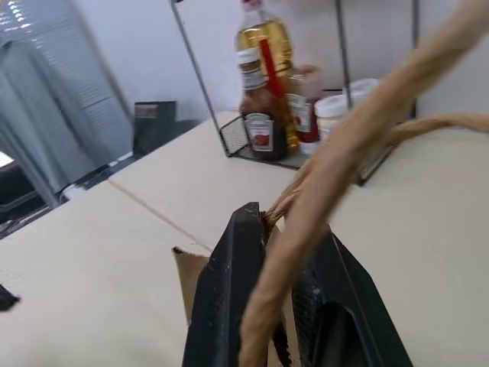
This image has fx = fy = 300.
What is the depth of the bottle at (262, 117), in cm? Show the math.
Real size ~ 19.9 cm
Opposite edges: (242, 50), (276, 160)
Size in the image = sqrt((276 - 242)**2 + (160 - 50)**2) = 115 px
Depth = focal length * real size / size in the image = 300 * 19.9 / 115 = 51.9 cm
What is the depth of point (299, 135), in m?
0.548
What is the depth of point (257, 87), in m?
0.521
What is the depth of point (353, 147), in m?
0.071
